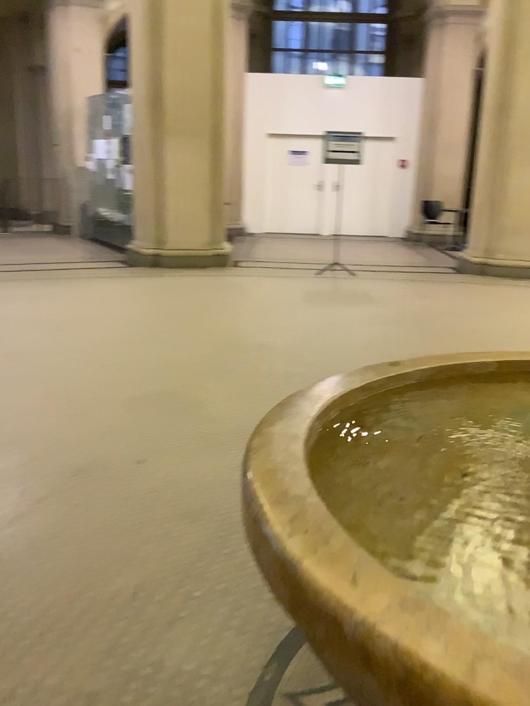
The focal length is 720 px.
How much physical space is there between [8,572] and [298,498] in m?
1.55

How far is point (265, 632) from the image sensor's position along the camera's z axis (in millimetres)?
2199

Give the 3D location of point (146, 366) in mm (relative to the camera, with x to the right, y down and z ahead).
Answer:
(-785, 92, 4793)

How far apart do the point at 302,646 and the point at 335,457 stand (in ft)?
2.24

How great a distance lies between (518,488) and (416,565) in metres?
0.43

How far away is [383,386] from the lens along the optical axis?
2.08 meters

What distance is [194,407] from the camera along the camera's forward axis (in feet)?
13.5

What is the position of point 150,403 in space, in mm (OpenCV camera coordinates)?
(-660, 294, 4150)

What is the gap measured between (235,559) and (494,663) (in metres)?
1.78

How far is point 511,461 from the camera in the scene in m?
1.80

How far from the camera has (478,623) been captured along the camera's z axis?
46.5 inches

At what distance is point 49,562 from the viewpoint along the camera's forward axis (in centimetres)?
253

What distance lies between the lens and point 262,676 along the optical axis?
78.1 inches

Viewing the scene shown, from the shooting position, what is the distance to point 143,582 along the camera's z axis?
7.96ft

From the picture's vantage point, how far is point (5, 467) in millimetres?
3272

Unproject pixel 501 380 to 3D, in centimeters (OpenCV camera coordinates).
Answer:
(76, 9, 231)

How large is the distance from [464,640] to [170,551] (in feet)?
5.98
